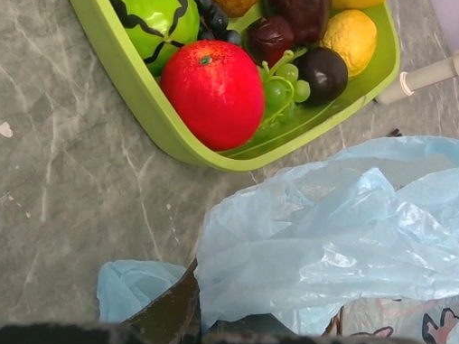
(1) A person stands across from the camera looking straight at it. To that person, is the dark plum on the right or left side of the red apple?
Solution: Left.
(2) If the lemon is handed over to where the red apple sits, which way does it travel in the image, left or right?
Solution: Left.
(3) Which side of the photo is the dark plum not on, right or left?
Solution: Left.
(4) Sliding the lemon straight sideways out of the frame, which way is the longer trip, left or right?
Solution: Left.
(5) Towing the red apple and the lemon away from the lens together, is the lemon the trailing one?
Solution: No.
